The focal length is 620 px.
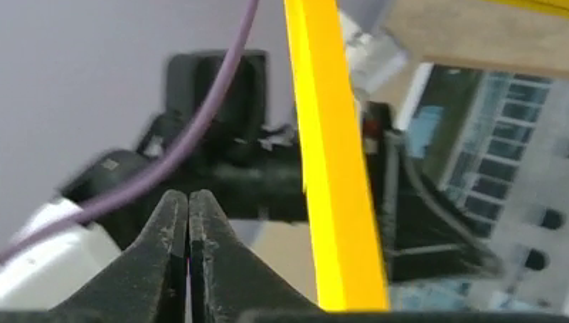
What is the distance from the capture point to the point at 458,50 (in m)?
0.65

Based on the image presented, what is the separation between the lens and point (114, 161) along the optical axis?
1.306 ft

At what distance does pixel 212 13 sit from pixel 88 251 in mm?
370

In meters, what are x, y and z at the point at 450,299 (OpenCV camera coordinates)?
(0.142, 0.120, 0.570)

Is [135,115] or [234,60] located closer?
[234,60]

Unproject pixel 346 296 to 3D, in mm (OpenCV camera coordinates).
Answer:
(25, 57, 271)

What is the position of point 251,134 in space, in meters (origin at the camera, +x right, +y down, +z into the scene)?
(-0.024, -0.018, 0.417)

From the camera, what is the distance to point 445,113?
2.069 ft

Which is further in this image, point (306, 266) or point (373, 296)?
point (306, 266)

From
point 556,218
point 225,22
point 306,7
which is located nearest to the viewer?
point 306,7

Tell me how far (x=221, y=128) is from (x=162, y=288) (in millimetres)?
326

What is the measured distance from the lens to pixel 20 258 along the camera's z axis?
350mm

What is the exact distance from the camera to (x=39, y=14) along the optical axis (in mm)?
549

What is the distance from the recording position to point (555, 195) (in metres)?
0.54

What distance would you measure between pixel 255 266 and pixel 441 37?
2.000 ft

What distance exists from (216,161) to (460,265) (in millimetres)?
171

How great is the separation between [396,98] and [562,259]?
0.24m

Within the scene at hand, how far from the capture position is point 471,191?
1.918ft

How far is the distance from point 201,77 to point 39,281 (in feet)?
0.53

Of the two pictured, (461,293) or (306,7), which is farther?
(461,293)

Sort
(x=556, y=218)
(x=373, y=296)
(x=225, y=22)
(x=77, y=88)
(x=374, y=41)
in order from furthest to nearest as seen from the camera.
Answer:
1. (x=225, y=22)
2. (x=77, y=88)
3. (x=556, y=218)
4. (x=374, y=41)
5. (x=373, y=296)

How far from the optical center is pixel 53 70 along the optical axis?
0.58 m

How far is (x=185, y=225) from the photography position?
11.7 centimetres
